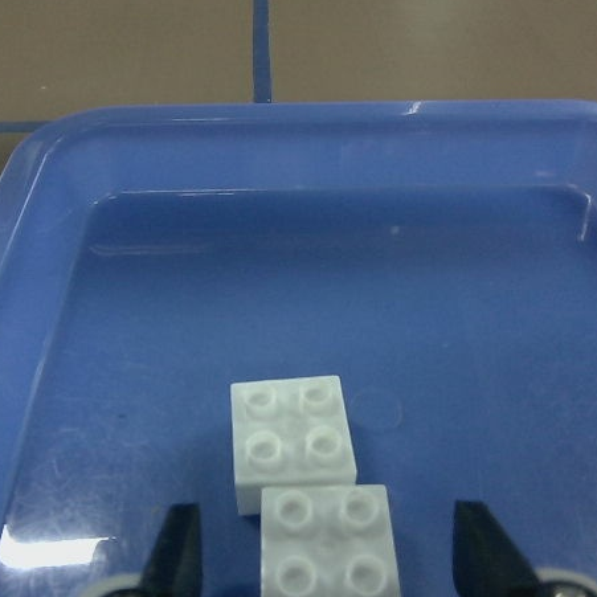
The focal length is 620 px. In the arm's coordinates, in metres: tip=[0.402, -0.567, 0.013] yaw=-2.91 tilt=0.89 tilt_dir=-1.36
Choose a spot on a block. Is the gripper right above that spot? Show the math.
Block: at (287, 422)
Spot straight below the gripper: (326, 532)
Offset right in the picture ≈ -0.010 m
Offset up in the picture ≈ 0.025 m
Picture right, in the arm's axes = (cos(yaw), sin(yaw)) = (cos(-2.91), sin(-2.91)) = (-0.973, -0.230)
Picture up, in the arm's axes = (-sin(yaw), cos(yaw)) = (0.230, -0.973)
Move = offset right * picture right + offset up * picture up = -0.010 * (-0.973, -0.230) + 0.025 * (0.230, -0.973) = (0.015, -0.022) m
Target = tip + move = (0.402, -0.567) + (0.015, -0.022) = (0.417, -0.589) m
Length of the move = sqrt(0.015^2 + (-0.022)^2) = 0.027 m
Lined up (within 0.02 m)? 0.027 >= 0.02, so no
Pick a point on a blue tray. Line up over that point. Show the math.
Blue tray: at (487, 261)
Spot straight below the gripper: (326, 532)
Offset right in the picture ≈ 0.070 m
Offset up in the picture ≈ 0.110 m
Picture right, in the arm's axes = (cos(yaw), sin(yaw)) = (cos(-2.91), sin(-2.91)) = (-0.973, -0.230)
Picture up, in the arm's axes = (-sin(yaw), cos(yaw)) = (0.230, -0.973)
Move = offset right * picture right + offset up * picture up = 0.070 * (-0.973, -0.230) + 0.110 * (0.230, -0.973) = (-0.043, -0.123) m
Target = tip + move = (0.402, -0.567) + (-0.043, -0.123) = (0.359, -0.690) m
Length of the move = sqrt((-0.043)^2 + (-0.123)^2) = 0.130 m
Lined up already (within 0.02 m)? 0.130 >= 0.02, so no
